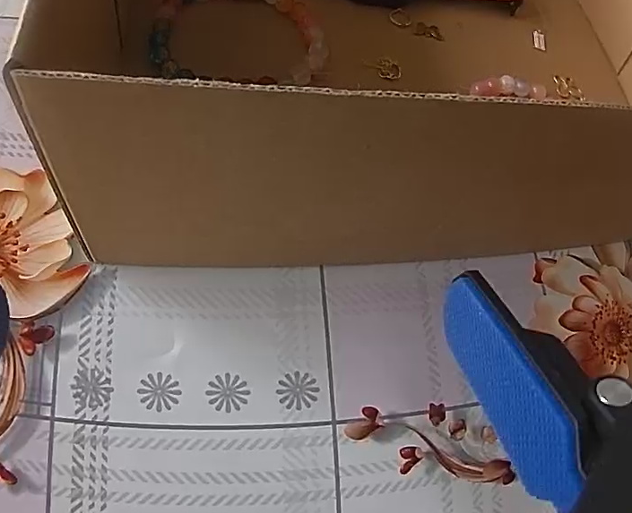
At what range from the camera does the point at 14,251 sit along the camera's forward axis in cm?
19.5

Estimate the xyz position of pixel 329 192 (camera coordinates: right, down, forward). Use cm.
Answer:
(0.4, -1.8, 15.6)

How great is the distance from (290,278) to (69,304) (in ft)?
0.282

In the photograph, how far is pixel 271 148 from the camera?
0.131 metres

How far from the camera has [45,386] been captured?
7.09 inches

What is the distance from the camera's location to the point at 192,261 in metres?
0.201

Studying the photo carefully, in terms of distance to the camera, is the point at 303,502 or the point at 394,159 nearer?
the point at 394,159

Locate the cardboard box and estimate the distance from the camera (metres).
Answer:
(404, 179), 0.152 metres

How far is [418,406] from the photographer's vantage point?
0.674 ft

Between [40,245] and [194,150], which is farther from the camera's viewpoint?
[40,245]

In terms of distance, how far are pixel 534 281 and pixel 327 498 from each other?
0.126 meters

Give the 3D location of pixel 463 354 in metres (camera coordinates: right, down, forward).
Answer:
(0.031, 0.022, 0.112)

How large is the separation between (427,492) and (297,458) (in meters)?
0.051

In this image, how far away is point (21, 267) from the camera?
0.193m

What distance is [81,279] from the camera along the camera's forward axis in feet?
0.650

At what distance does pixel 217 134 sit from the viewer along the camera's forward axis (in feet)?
0.405

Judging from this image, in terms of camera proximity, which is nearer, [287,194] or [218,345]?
[287,194]

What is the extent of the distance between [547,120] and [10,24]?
257mm
